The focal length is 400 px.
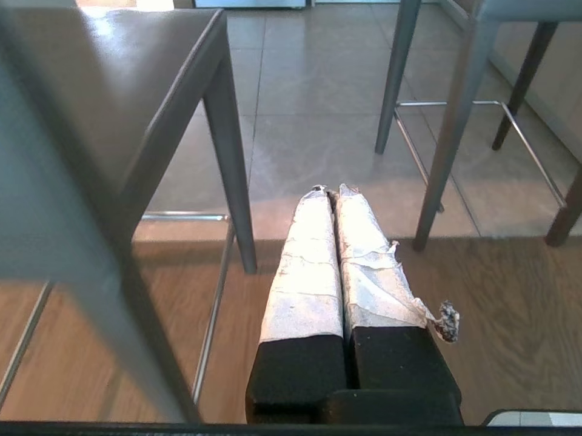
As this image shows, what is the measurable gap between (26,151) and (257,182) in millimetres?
960

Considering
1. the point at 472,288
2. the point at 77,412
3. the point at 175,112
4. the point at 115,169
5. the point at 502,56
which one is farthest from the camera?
the point at 502,56

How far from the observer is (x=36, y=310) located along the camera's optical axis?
692mm

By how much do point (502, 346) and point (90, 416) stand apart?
0.796 metres

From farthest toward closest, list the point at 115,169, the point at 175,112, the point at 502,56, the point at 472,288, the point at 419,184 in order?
1. the point at 502,56
2. the point at 419,184
3. the point at 472,288
4. the point at 175,112
5. the point at 115,169

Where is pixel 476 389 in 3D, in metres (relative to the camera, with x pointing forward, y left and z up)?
(0.718, -0.346, -0.319)

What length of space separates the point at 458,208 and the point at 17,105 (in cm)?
105.5

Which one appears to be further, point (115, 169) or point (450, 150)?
point (450, 150)

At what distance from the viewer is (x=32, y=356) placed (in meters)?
0.770

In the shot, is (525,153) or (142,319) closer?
(142,319)

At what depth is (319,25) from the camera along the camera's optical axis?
201.4cm

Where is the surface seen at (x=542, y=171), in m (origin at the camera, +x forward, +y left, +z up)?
(0.952, -0.618, 0.114)

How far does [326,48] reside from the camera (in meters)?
1.809

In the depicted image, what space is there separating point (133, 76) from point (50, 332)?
2.216ft

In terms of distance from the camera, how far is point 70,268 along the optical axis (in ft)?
0.781

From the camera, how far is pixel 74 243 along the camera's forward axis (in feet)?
0.734

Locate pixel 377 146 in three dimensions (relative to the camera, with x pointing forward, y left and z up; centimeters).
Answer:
(121.8, -26.9, 22.0)

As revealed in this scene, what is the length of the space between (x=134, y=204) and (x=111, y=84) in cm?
14.1

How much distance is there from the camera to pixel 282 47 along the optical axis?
5.972ft

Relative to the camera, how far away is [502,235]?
982mm

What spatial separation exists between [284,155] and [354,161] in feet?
0.707

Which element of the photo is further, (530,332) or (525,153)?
(525,153)

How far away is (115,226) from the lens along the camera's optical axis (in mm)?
244
